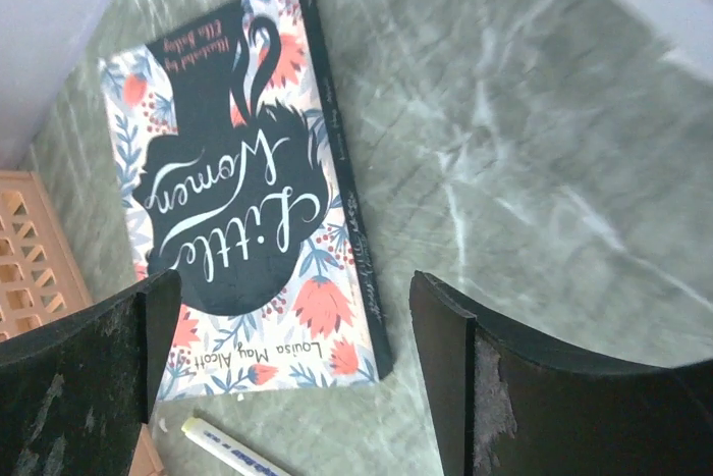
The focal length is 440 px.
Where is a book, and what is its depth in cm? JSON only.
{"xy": [241, 203], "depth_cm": 22.5}
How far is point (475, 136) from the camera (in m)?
0.19
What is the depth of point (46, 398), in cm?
7.4
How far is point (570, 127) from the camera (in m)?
0.17
